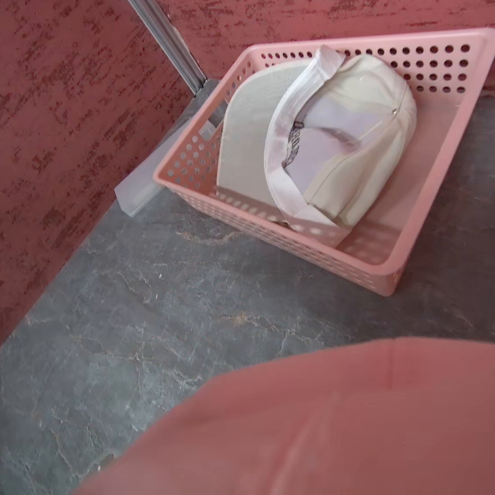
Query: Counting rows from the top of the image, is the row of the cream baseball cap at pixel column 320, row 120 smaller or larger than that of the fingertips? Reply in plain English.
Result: The row number is smaller for the cream baseball cap at pixel column 320, row 120.
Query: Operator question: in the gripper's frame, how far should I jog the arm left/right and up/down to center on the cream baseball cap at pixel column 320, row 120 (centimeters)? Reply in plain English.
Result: Go 5.3 cm right and 3.8 cm up.
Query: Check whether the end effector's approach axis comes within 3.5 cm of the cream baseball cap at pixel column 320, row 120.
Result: No
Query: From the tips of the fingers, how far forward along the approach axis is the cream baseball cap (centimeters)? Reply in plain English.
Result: Close to 32.7 cm.
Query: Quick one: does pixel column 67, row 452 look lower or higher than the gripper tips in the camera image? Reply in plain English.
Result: In the camera image, pixel column 67, row 452 appears lower than the gripper tips.
